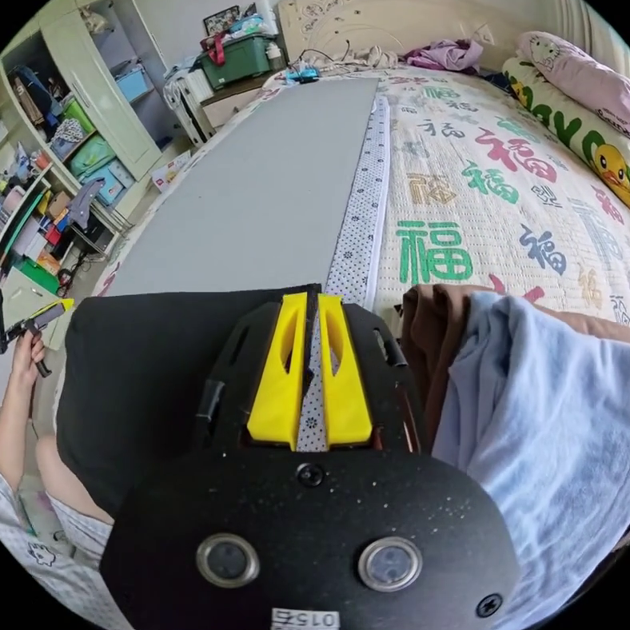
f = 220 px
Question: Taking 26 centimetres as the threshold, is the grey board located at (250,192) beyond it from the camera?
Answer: yep

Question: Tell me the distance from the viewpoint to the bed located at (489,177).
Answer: 33.9 centimetres

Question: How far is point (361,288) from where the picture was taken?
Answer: 30.6 centimetres

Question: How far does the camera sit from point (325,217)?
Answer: 36.9 centimetres

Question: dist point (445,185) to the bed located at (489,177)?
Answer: 12.9 centimetres

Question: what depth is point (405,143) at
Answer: 43.2 centimetres

